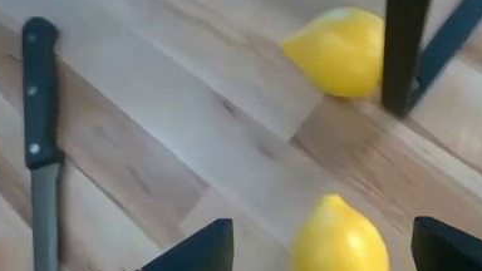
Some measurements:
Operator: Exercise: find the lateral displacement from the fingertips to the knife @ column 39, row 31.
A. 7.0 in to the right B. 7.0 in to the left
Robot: B. 7.0 in to the left
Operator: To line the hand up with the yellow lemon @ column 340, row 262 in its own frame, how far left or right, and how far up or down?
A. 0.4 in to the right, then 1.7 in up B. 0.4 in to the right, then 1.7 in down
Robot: B. 0.4 in to the right, then 1.7 in down
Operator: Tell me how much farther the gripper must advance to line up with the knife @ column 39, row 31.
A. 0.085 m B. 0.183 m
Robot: B. 0.183 m
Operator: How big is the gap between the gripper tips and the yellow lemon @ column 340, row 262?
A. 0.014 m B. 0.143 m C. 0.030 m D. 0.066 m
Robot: D. 0.066 m
